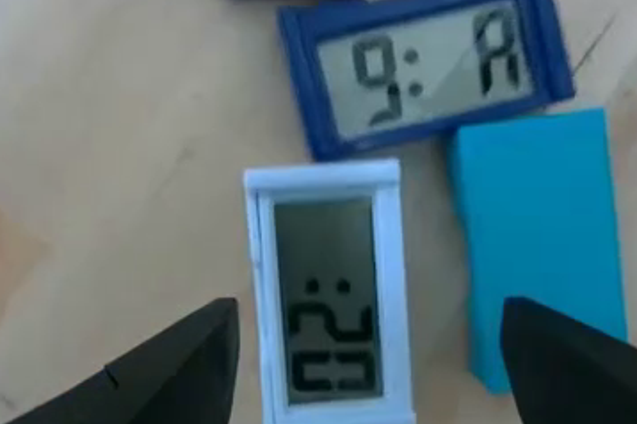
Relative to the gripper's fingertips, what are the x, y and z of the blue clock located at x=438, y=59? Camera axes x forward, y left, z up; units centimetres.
2.0, -1.6, 5.5
